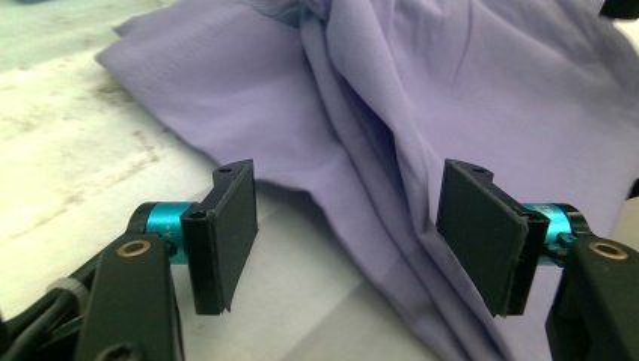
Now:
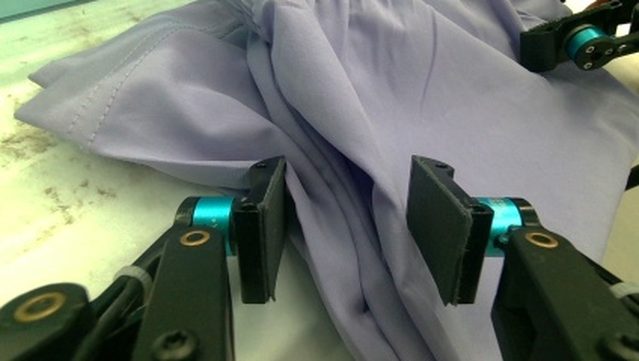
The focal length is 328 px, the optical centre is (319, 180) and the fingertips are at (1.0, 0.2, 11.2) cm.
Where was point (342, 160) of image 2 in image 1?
[384, 133]
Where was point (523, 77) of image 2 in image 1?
[554, 64]
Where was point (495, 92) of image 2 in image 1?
[524, 77]
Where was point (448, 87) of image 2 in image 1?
[478, 71]
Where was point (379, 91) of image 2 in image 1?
[416, 70]
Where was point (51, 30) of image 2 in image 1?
[131, 2]
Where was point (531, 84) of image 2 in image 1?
[561, 72]
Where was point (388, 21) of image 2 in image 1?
[428, 7]
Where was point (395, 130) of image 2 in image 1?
[428, 106]
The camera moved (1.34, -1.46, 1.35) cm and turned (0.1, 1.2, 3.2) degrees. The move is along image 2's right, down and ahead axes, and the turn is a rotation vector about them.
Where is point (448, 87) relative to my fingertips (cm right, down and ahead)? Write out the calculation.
Match in image 1: (478, 71)
Lens distortion: small
With the camera's turn undone = (478, 71) rotated by (-0.1, -1.2, -3.2) degrees = (463, 64)
Disparity in y = 64 − 87 = -23 px
Pixels from centre = 64 − 180 = -116 px
Depth = (focal length × move down − pixels from centre × move ahead) ÷ disparity = (328 × (-1.46) − (-116) × 1.35) ÷ (-23) = (-478.88 − (-156.6)) ÷ (-23) = -322.28 ÷ (-23) = 14.0 cm
Right of the camera = (x − centre x) × depth ÷ focal length = (448 − 319) × 14.0 ÷ 328 = 5.5 cm
Down from the camera = (y − centre y) × depth ÷ focal length = (87 − 180) × 14.0 ÷ 328 = -4.0 cm
Offset = (right, down, depth) − fingertips = (5.5, -4.0, 14.0) − (1.0, 0.2, 11.2) = (4.5, -4.2, 2.8) cm
Between the fingers? no
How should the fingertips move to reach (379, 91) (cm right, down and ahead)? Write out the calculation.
Match in image 1: (416, 70)
Lens distortion: small
With the camera's turn undone = (416, 70) rotated by (-0.1, -1.2, -3.2) degrees = (402, 66)
Disparity in y = 66 − 91 = -25 px
Pixels from centre = 66 − 180 = -114 px
Depth = (focal length × move down − pixels from centre × move ahead) ÷ disparity = (328 × (-1.46) − (-114) × 1.35) ÷ (-25) = (-478.88 − (-153.9)) ÷ (-25) = -324.98 ÷ (-25) = 13.0 cm
Right of the camera = (x − centre x) × depth ÷ focal length = (379 − 319) × 13.0 ÷ 328 = 2.4 cm
Down from the camera = (y − centre y) × depth ÷ focal length = (91 − 180) × 13.0 ÷ 328 = -3.5 cm
Offset = (right, down, depth) − fingertips = (2.4, -3.5, 13.0) − (1.0, 0.2, 11.2) = (1.4, -3.7, 1.8) cm
Between the fingers? no
